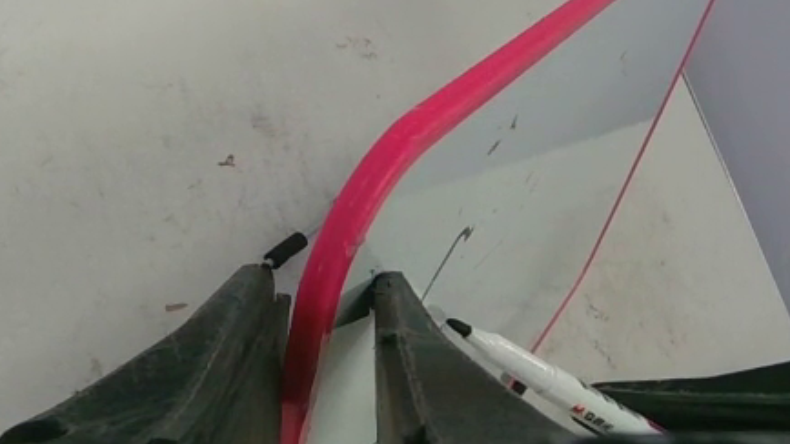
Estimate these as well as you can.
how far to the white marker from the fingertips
Close to 12.1 cm.
